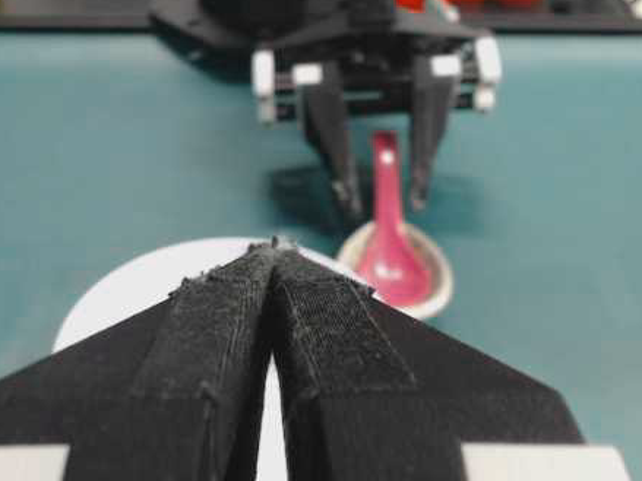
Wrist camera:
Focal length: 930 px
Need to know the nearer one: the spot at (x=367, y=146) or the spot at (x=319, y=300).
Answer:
the spot at (x=319, y=300)
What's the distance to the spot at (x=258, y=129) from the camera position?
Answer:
0.591 metres
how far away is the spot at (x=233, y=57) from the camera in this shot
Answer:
0.657 metres
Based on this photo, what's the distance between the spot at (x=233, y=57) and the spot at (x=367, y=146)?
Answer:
0.138 metres
